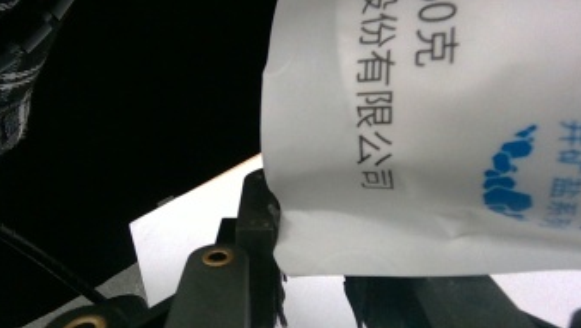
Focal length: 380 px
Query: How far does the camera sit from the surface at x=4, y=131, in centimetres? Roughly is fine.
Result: 19 cm
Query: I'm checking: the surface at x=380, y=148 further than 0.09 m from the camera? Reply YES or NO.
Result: NO
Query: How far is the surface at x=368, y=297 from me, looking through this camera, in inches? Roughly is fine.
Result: 3 in
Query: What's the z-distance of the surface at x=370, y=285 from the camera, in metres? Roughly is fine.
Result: 0.08 m
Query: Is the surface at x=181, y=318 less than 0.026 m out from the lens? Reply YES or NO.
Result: NO
